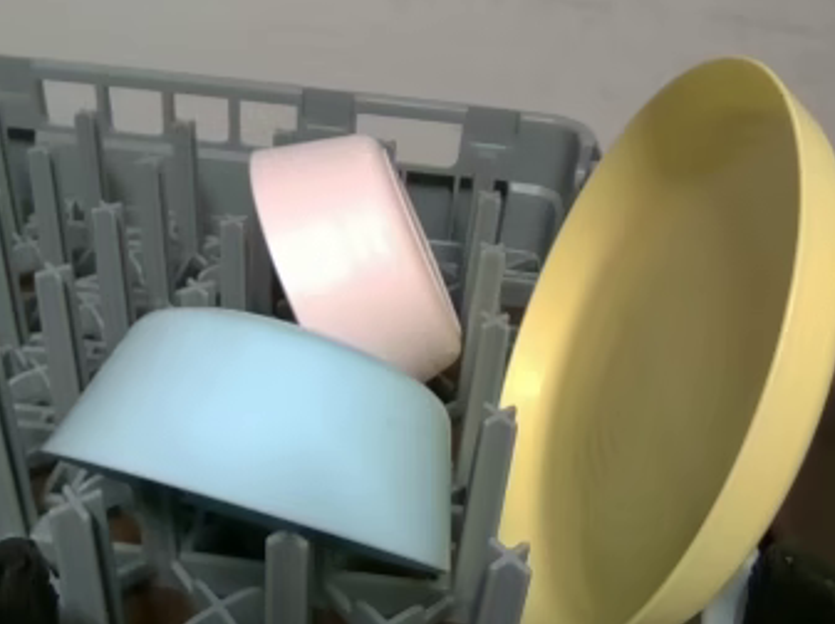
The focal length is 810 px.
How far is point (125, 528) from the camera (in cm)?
29.9
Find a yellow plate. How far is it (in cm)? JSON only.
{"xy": [675, 352], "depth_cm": 25.5}
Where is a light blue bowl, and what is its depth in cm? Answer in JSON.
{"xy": [241, 412], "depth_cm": 18.9}
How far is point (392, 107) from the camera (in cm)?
46.2
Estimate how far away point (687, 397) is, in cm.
23.8
